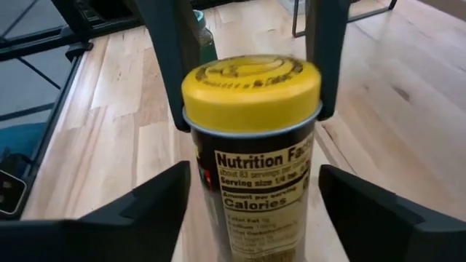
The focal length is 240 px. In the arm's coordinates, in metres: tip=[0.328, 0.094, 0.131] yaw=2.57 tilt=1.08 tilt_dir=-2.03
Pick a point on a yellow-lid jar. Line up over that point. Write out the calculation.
Yellow-lid jar: pixel (250, 152)
Going straight down, the gripper lands at: (256, 172)
Error right in the image ≈ 0.002 m
Error up in the image ≈ -0.016 m, after correcting for the viewing angle (in raw pixels, the point is above the landing spot)
Image right, in the arm's axes = (cos(yaw), sin(yaw)) = (cos(2.57), sin(2.57)) = (-0.841, 0.541)
Image up, in the arm's axes = (-sin(yaw), cos(yaw)) = (-0.541, -0.841)
Move = error right × image right + error up × image up = 0.002 × (-0.841, 0.541) + (-0.016) × (-0.541, -0.841) = (0.007, 0.015) m
New position = tip + move = (0.328, 0.094) + (0.007, 0.015) = (0.335, 0.109) m
Length of the move = √(0.007² + 0.015²) = 0.017 m
Lined up before the move (within 0.02 m)? 0.017 < 0.02, so yes
